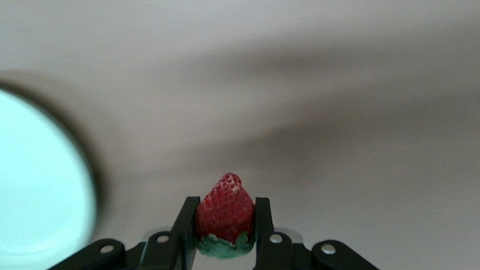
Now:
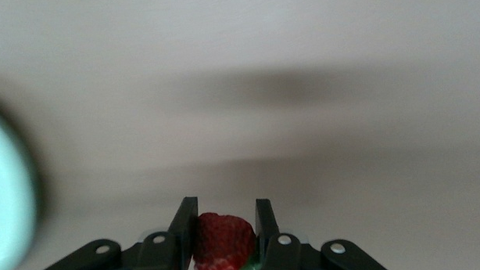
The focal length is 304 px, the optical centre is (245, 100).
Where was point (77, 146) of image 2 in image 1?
[126, 138]
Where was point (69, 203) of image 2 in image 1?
[126, 192]
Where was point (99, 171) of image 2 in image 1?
[150, 159]
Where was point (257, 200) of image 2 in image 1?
on the gripper
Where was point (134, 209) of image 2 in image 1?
[187, 190]
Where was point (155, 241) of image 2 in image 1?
on the gripper
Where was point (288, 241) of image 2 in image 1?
on the gripper
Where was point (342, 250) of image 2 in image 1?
on the gripper
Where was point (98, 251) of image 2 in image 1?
on the gripper
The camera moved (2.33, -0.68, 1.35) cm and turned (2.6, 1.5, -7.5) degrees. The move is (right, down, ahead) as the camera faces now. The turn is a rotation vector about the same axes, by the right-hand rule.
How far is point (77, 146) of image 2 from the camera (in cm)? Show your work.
Match in image 1: (126, 138)
Lens distortion: small
Corrected for the turn = (126, 138) rotated by (-2.6, -1.5, 7.5) degrees = (111, 136)
Parallax in x = 111 − 77 = 34 px
Pixels from centre = 111 − 245 = -134 px
Depth = (focal length × move right − pixels from centre × move ahead) / parallax = (304 × 2.33 − (-134) × 1.35) / 34 = (708.32 − (-180.9)) / 34 = 889.22 / 34 = 26.2 cm
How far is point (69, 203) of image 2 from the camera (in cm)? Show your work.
Match in image 1: (126, 192)
Lens distortion: small
Corrected for the turn = (126, 192) rotated by (-2.6, -1.5, 7.5) degrees = (103, 191)
Parallax in x = 103 − 69 = 34 px
Pixels from centre = 103 − 245 = -142 px
Depth = (focal length × move right − pixels from centre × move ahead) / parallax = (304 × 2.33 − (-142) × 1.35) / 34 = (708.32 − (-191.7)) / 34 = 900.02 / 34 = 26.5 cm
